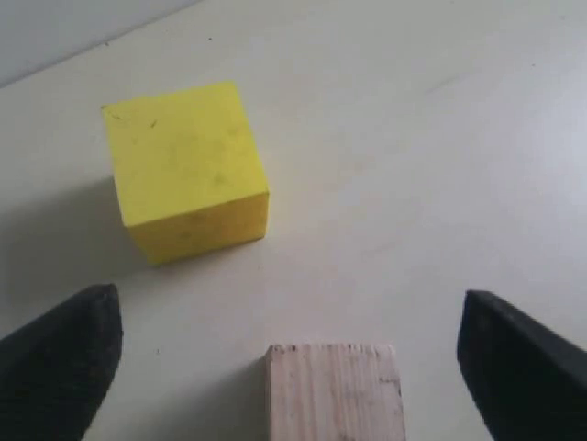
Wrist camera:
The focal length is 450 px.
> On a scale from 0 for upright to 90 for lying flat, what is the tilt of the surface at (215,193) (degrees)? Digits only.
90
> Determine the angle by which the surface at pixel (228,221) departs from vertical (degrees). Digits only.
1
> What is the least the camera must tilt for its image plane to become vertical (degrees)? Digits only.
68
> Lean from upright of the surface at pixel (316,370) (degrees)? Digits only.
88
